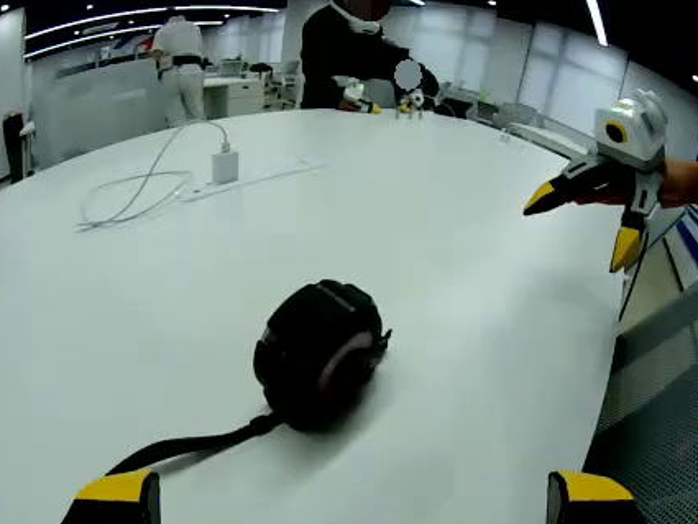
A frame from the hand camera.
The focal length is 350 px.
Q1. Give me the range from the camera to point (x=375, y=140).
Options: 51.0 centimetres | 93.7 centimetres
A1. 93.7 centimetres

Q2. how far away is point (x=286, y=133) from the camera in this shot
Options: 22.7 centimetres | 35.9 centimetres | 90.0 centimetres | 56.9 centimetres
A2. 90.0 centimetres

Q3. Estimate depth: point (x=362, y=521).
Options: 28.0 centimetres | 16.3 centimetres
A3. 16.3 centimetres

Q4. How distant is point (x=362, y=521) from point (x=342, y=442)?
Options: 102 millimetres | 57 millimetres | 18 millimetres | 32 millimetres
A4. 57 millimetres

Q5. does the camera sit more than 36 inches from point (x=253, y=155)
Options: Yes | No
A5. No

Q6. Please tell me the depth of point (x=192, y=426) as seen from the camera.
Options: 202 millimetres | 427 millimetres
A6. 202 millimetres

